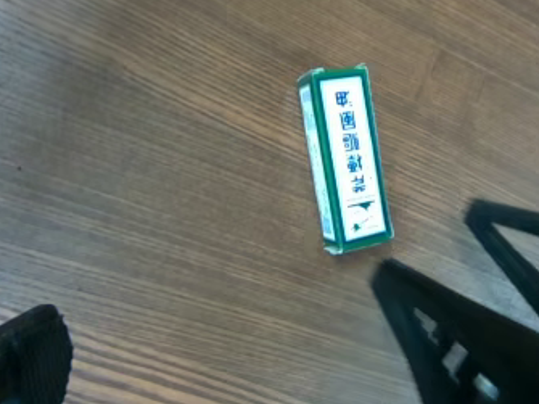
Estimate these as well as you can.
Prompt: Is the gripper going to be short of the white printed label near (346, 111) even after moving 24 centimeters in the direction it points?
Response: no

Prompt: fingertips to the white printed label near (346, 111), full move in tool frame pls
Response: right 0.8 centimeters, then down 3.1 centimeters, then forward 18.2 centimeters

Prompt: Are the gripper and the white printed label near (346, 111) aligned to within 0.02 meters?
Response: no

